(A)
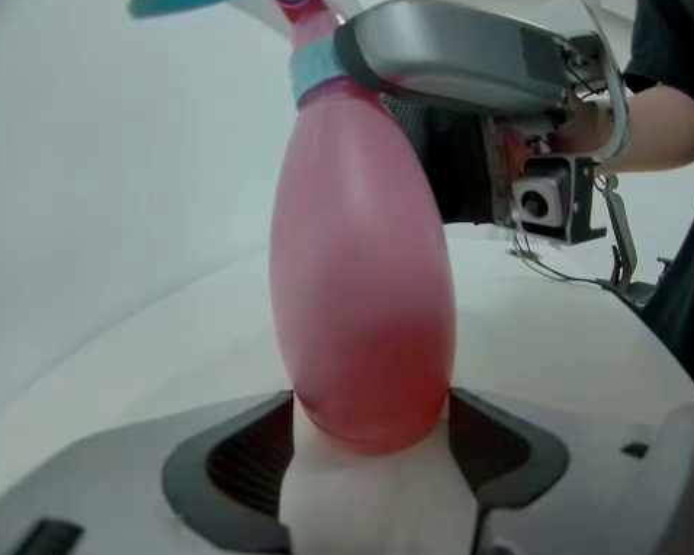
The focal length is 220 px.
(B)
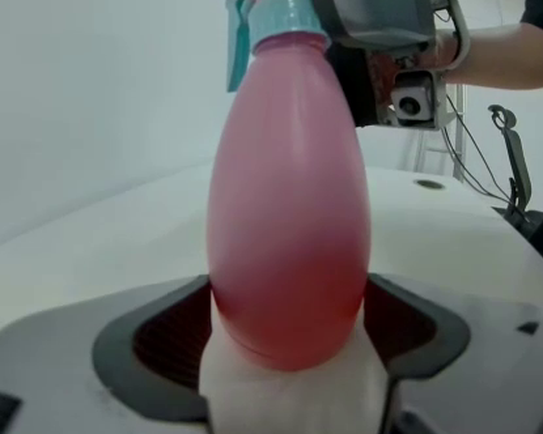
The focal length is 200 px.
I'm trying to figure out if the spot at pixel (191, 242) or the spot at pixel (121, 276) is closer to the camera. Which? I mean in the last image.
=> The spot at pixel (121, 276).
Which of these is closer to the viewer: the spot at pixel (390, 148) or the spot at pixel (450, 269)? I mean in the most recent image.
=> The spot at pixel (450, 269).
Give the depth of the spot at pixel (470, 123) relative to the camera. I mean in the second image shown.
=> 1134mm.
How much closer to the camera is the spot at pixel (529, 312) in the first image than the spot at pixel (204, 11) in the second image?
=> 143mm.
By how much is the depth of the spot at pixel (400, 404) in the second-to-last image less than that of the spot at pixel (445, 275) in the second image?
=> 52mm.
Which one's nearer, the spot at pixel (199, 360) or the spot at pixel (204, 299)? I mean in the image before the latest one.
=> The spot at pixel (199, 360).
